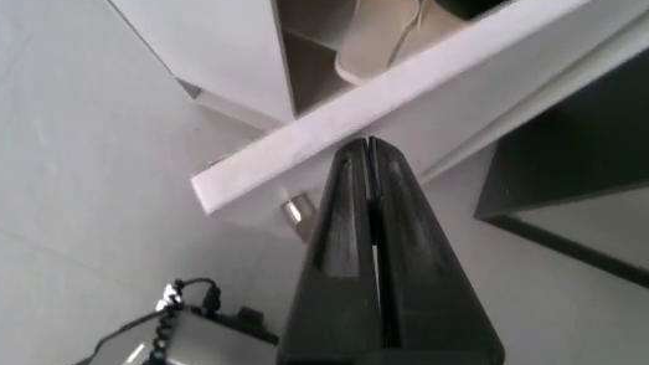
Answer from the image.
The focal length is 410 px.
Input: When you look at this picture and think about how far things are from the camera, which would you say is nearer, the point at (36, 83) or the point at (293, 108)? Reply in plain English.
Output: From the camera's viewpoint, the closer of the point at (36, 83) and the point at (293, 108) is the point at (293, 108).
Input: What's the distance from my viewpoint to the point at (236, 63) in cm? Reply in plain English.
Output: Along the camera's viewing axis, the point at (236, 63) is 64.5 cm out.
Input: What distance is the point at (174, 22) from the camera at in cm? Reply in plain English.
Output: Measured from the camera, the point at (174, 22) is 59.4 cm away.
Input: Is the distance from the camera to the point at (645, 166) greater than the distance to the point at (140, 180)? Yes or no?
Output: No.
